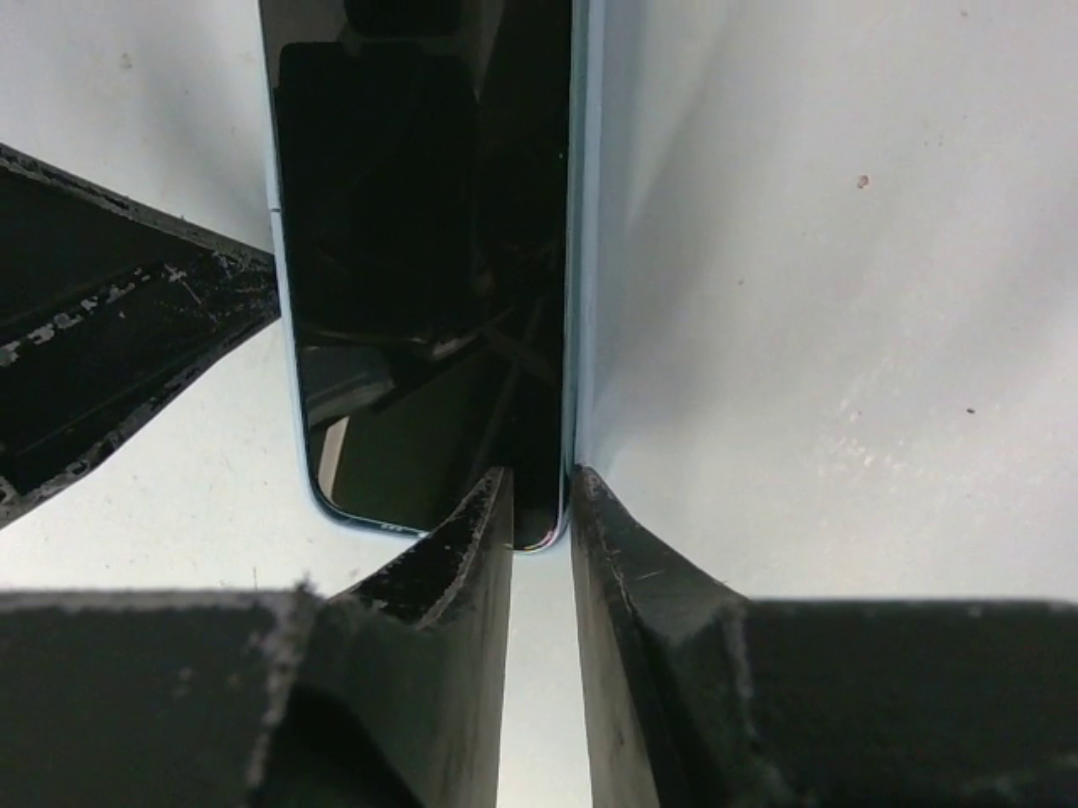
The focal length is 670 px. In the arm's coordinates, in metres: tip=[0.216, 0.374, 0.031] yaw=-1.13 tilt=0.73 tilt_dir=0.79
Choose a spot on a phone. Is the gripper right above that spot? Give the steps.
Phone: at (421, 184)
Going straight down, the gripper lands at: (546, 466)
Gap right in the image ≈ -0.025 m
Gap up in the image ≈ 0.063 m
Image right, in the arm's axes = (cos(yaw), sin(yaw)) = (cos(-1.13), sin(-1.13)) = (0.427, -0.904)
Image up, in the arm's axes = (-sin(yaw), cos(yaw)) = (0.904, 0.427)
Move = gap right × image right + gap up × image up = -0.025 × (0.427, -0.904) + 0.063 × (0.904, 0.427) = (0.046, 0.050) m
New position = tip + move = (0.216, 0.374) + (0.046, 0.050) = (0.262, 0.424) m
Distance to move = √(0.046² + 0.050²) = 0.068 m
Lined up (within 0.02 m)? 0.068 ≥ 0.02, so no
